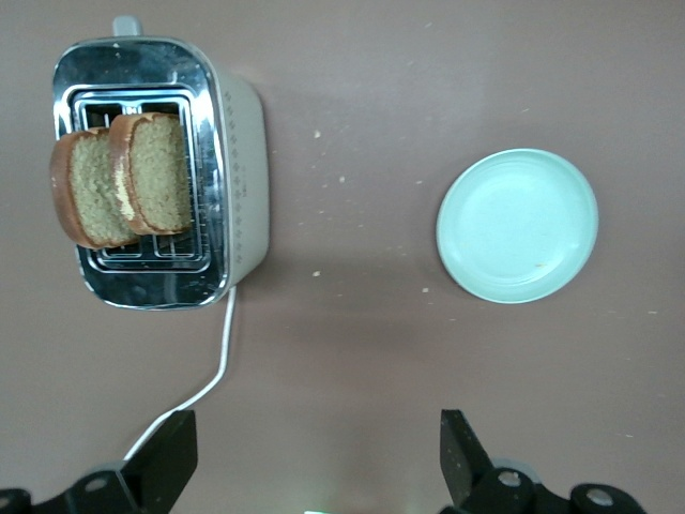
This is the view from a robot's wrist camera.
the point at <105, 286> depth from viewpoint: 0.399 metres
the point at <441, 107>–the point at <517, 53> distance: 0.108 metres
the point at <329, 312> distance to camera: 0.584 metres
deeper of the point at <59, 69> and the point at <665, 328>: the point at <665, 328>
depth reading for the point at <121, 293>: 0.400 metres
